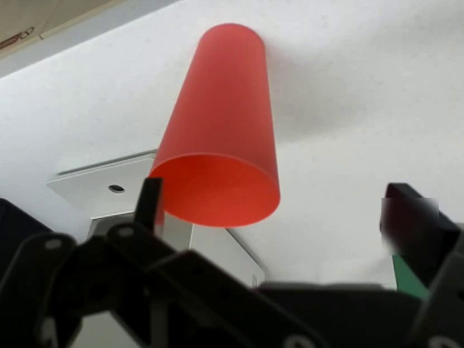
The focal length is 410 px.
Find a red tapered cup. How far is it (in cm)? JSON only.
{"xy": [234, 176], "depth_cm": 29.9}
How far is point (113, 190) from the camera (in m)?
0.54
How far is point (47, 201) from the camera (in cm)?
62.6
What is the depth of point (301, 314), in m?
0.09
